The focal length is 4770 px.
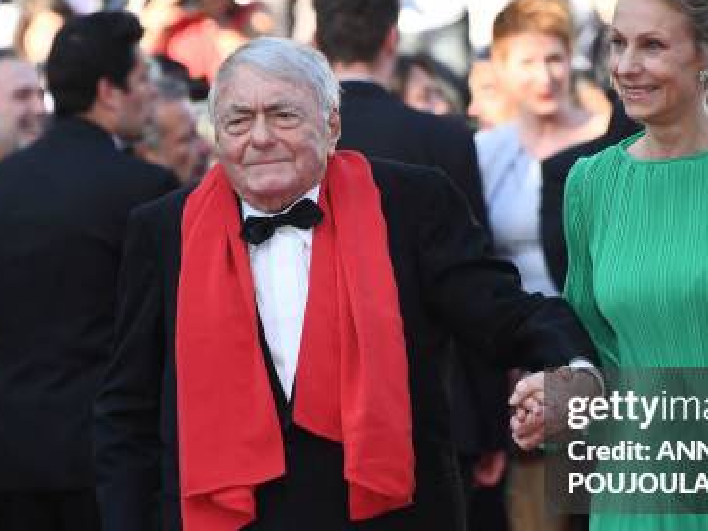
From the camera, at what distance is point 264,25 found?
30499 mm

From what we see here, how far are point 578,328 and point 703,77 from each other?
712mm

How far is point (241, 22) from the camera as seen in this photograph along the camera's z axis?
30.6 meters

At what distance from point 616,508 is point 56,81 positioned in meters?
5.89

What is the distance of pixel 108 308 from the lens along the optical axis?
16.4m

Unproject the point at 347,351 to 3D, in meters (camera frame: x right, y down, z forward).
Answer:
(-0.02, 0.20, 11.20)

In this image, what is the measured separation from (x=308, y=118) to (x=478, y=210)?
558 centimetres

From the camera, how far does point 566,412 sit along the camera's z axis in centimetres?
1096

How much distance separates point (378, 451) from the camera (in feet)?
36.4

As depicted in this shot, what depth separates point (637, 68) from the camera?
11620mm

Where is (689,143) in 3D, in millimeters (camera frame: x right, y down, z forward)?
(828, -301, 11748)

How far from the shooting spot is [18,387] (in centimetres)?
1666

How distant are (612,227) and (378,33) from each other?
497 cm

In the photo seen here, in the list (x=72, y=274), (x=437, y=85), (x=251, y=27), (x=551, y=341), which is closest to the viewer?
(x=551, y=341)

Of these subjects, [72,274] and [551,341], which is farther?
[72,274]

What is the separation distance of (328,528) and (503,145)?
7181 millimetres

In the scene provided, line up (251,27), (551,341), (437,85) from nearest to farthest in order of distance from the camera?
(551,341) → (437,85) → (251,27)

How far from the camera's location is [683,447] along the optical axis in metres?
11.7

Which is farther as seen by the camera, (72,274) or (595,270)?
(72,274)

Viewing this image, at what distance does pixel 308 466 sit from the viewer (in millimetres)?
11273

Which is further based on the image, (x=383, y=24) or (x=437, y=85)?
(x=437, y=85)

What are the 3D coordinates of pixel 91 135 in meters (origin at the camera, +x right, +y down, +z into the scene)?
(-0.93, -0.46, 16.87)

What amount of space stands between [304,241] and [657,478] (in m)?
1.03
